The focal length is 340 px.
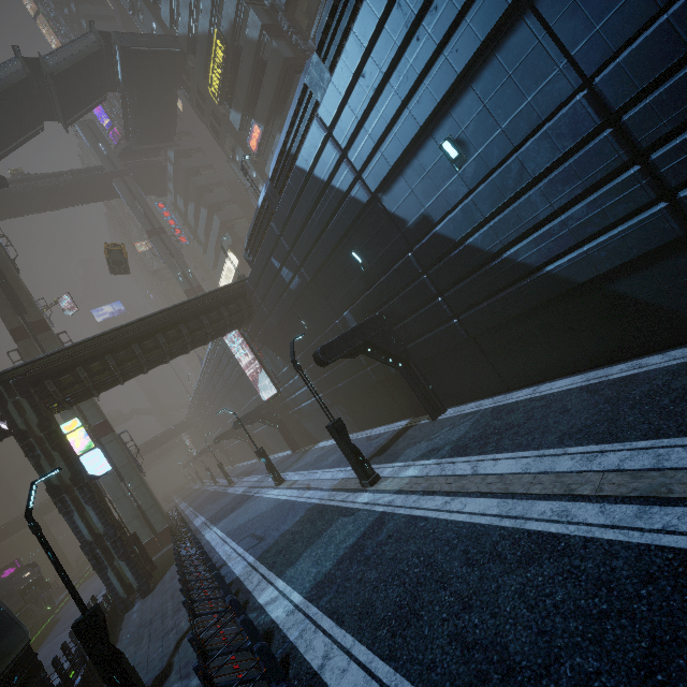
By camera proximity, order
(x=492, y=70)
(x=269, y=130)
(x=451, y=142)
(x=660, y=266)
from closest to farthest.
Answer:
(x=660, y=266)
(x=492, y=70)
(x=451, y=142)
(x=269, y=130)

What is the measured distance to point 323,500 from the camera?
43.2 feet

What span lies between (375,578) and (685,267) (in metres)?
9.18

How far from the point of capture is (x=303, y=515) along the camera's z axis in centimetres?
1302

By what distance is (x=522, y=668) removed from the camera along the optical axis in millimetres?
3871

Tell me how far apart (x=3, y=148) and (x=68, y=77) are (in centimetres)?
782

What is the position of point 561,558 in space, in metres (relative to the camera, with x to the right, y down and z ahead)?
(3.06, 3.02, 4.82)

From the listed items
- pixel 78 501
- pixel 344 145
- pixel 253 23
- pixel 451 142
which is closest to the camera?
pixel 451 142

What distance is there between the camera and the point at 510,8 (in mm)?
7328

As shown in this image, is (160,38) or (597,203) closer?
(597,203)

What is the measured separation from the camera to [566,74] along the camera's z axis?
23.9ft

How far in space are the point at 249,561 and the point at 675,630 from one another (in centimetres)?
1188

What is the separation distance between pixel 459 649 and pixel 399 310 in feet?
34.6

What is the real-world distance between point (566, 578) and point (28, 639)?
1545 cm

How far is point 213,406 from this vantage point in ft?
155

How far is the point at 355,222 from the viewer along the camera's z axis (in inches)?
528

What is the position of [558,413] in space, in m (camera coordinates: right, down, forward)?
(5.31, 1.74, 8.48)

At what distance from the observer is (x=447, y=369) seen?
13453 mm

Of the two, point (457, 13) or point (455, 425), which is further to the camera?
point (455, 425)

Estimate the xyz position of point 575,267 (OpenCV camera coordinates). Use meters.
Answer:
(5.79, -1.88, 8.55)

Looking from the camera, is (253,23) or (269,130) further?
(269,130)

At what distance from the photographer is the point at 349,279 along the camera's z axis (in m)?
15.2

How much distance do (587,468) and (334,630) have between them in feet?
17.9
